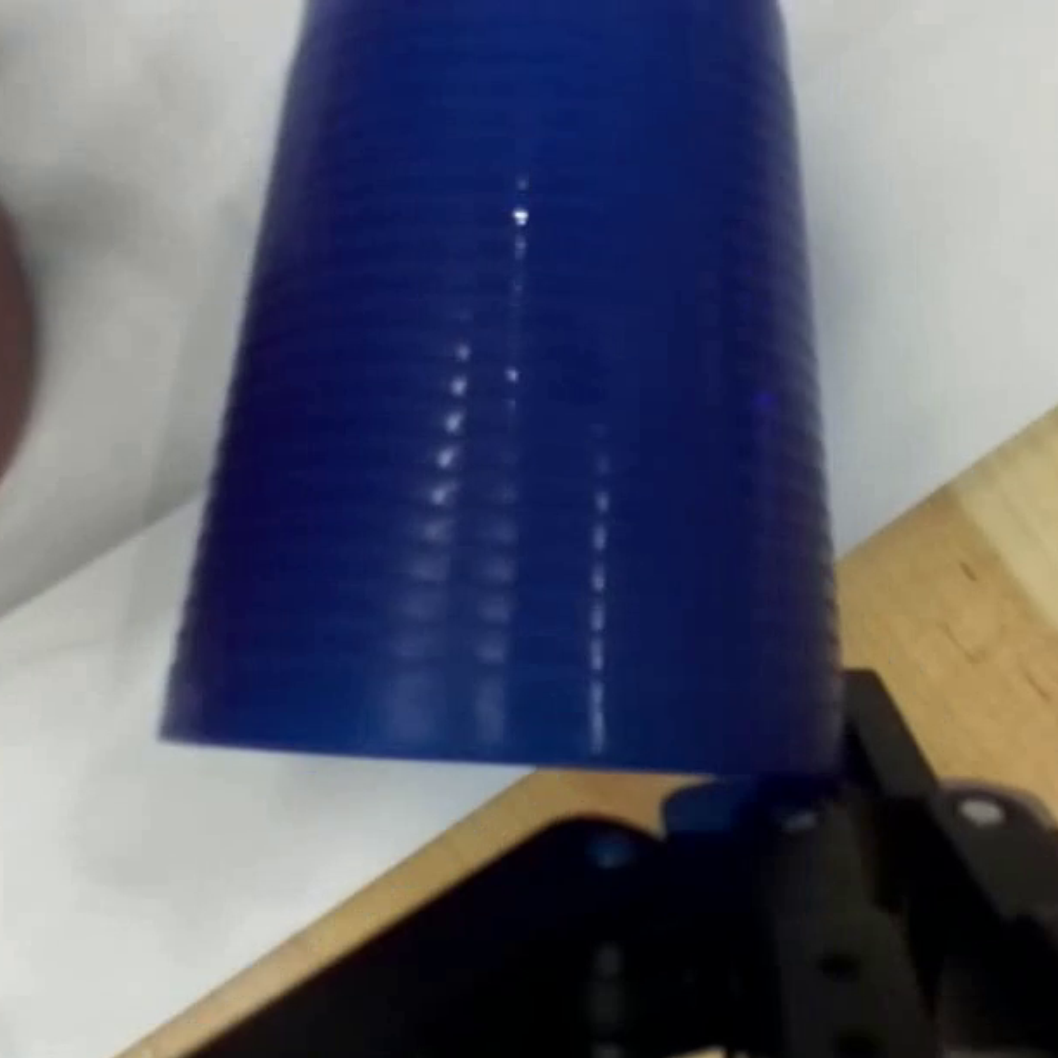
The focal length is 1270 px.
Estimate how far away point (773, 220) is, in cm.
14.3
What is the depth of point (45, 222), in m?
0.199
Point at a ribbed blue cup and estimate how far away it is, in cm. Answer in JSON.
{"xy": [510, 576], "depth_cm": 11.6}
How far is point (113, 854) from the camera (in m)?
0.206
